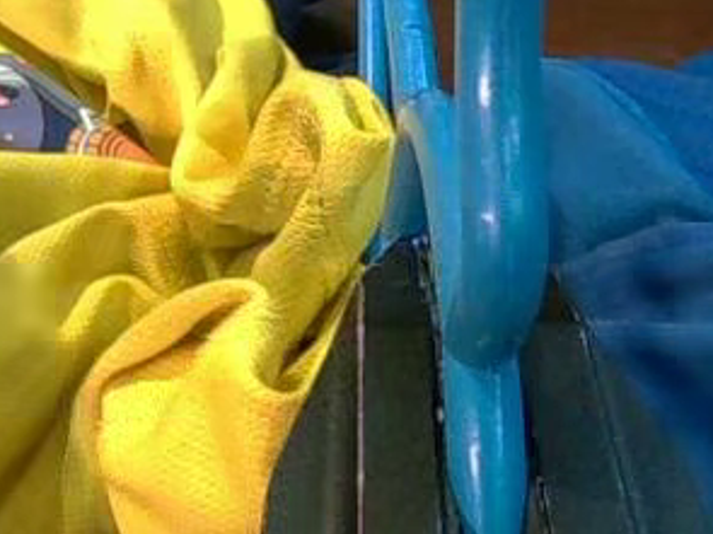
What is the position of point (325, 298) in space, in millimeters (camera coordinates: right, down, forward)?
(-5, 4, 150)

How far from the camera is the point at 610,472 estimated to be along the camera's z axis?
0.240 ft

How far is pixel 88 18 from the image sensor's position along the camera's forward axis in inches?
10.64

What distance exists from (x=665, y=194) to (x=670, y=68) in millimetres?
88

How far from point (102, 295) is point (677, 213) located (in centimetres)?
13.2

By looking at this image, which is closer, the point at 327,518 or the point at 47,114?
the point at 327,518

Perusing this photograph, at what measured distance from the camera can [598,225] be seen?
0.232m

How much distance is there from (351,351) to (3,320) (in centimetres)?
13.7

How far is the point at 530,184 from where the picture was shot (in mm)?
69

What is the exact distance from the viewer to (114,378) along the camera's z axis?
194 mm

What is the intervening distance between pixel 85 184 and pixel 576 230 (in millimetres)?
116

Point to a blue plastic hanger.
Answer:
(499, 54)

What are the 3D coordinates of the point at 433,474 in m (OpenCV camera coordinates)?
(0.005, 0.014, 0.072)

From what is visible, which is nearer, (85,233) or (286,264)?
(286,264)

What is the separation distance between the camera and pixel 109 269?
8.73 inches

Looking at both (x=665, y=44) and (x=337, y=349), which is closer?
(x=337, y=349)

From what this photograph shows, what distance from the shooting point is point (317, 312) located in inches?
5.93

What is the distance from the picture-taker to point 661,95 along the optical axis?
27.5cm
